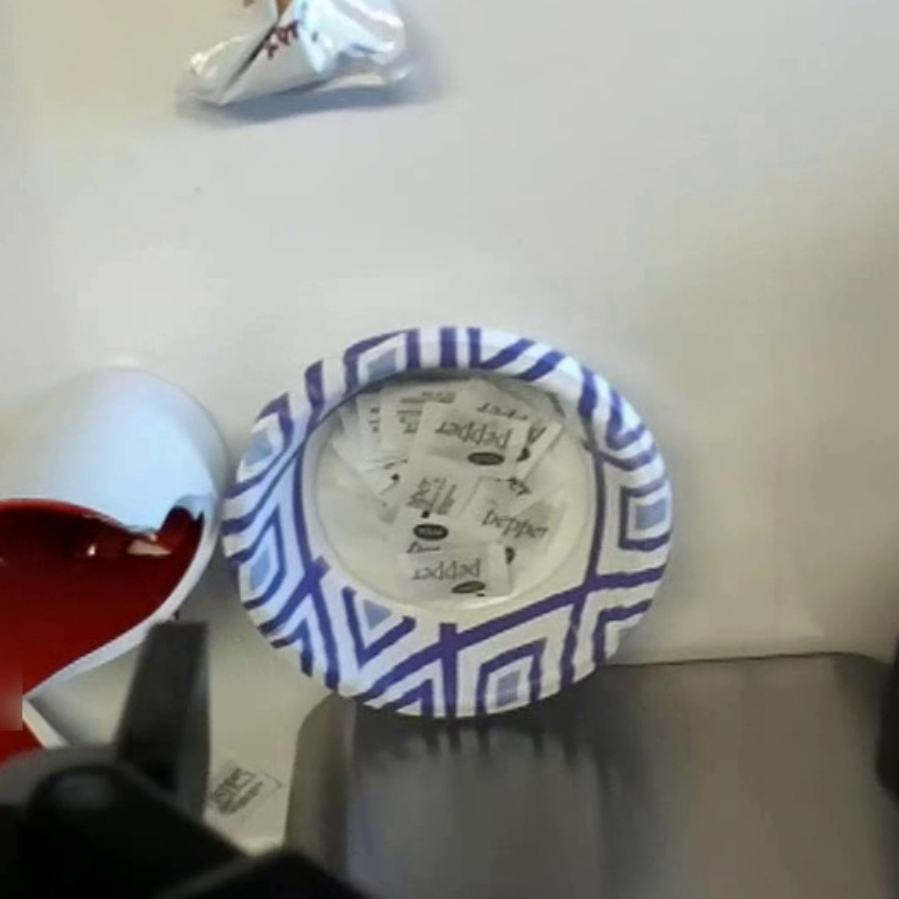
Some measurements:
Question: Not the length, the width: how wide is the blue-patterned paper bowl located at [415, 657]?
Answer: 14.8 cm

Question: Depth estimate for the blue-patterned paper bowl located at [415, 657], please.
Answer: 47.1 cm

